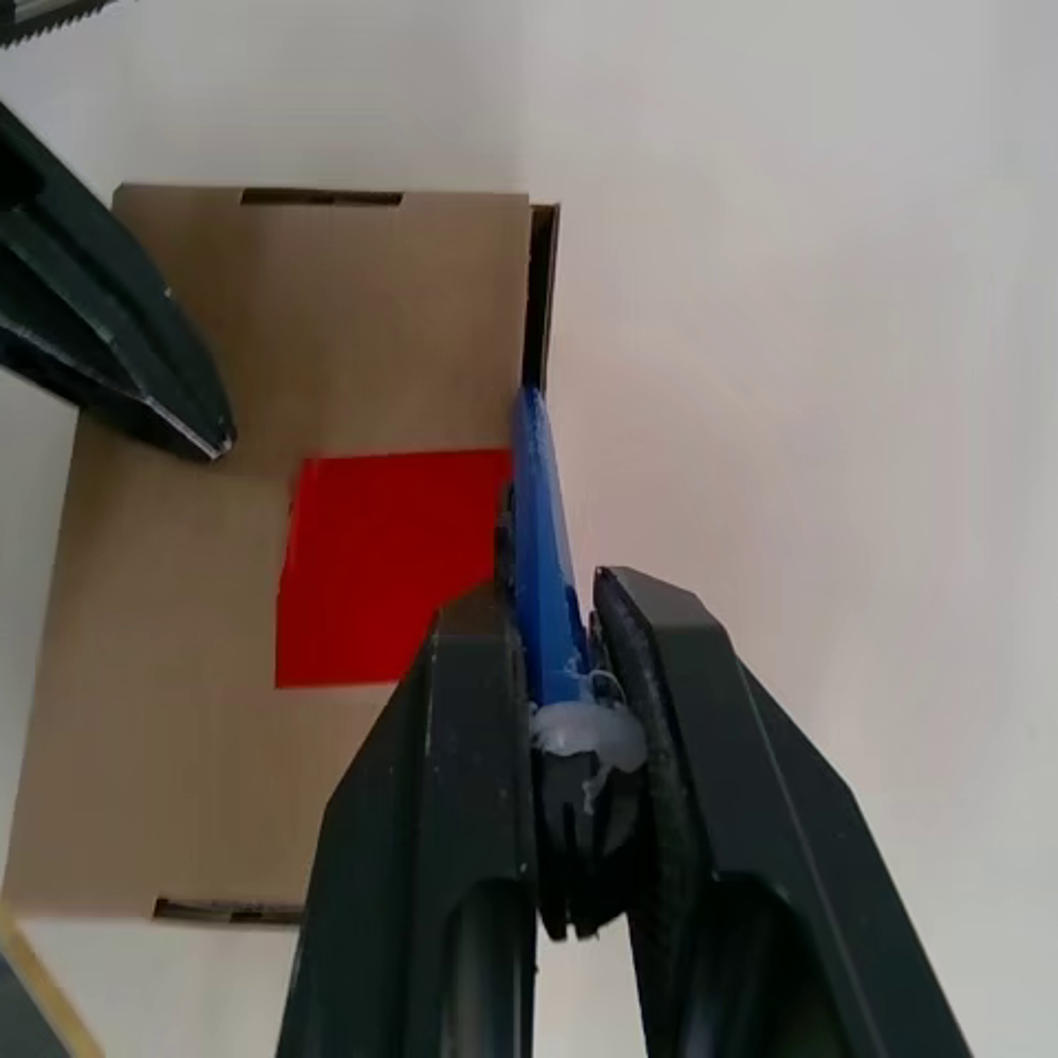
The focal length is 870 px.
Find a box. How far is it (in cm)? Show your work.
Position in the image: (369, 329)
Endpoints: (224, 919), (345, 193)
Size in pixels = sqrt((345 - 224)^2 + (919 - 193)^2) = 736 px
True size ≈ 13.1 cm
Distance = focal length * true size / size in pixels = 870 * 13.1 / 736 = 15.5 cm
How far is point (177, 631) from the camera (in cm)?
14.3
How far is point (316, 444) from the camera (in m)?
0.15
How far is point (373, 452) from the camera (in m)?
0.15
